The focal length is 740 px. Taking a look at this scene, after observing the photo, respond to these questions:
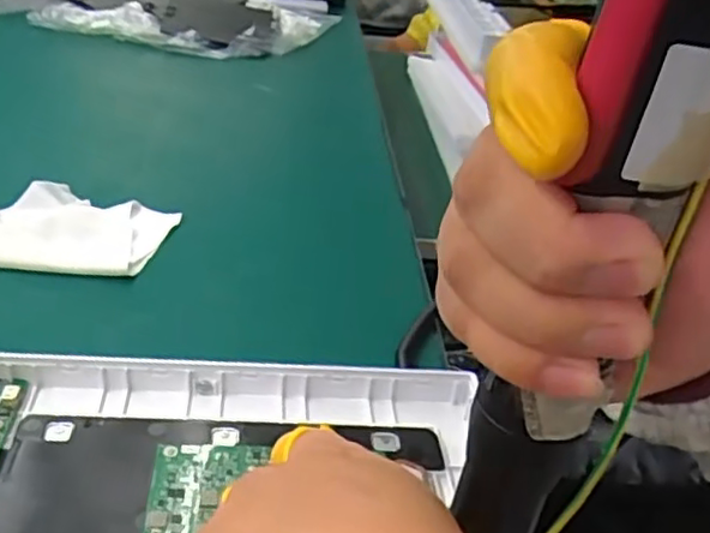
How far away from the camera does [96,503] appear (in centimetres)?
28.0

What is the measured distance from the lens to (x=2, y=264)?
42.5 cm

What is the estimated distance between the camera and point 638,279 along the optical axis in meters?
0.171

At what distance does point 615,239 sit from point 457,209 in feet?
0.128

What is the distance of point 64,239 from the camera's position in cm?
44.6

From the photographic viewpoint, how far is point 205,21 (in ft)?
2.672

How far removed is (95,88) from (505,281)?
580mm

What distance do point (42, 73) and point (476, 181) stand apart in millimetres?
603

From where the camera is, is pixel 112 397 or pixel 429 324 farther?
pixel 429 324

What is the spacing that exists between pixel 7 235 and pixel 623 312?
380 mm

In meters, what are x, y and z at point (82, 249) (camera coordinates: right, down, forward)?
(-0.166, -0.011, 0.440)

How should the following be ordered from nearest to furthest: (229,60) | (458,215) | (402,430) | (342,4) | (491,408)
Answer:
(458,215), (491,408), (402,430), (229,60), (342,4)

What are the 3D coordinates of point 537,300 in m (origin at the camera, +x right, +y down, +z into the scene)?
(0.043, 0.008, 0.178)

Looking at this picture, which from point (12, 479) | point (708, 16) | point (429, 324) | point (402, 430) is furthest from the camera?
point (429, 324)

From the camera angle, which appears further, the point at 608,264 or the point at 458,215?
the point at 458,215

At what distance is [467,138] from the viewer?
2.168 ft

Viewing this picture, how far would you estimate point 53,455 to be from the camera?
298 millimetres

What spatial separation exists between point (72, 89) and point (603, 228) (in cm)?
60.3

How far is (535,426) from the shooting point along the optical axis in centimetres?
20.8

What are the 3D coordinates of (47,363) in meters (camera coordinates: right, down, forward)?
(-0.140, 0.044, 0.330)

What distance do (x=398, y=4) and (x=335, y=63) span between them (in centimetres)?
133.1

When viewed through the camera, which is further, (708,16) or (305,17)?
(305,17)

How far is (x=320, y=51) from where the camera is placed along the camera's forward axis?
0.867m
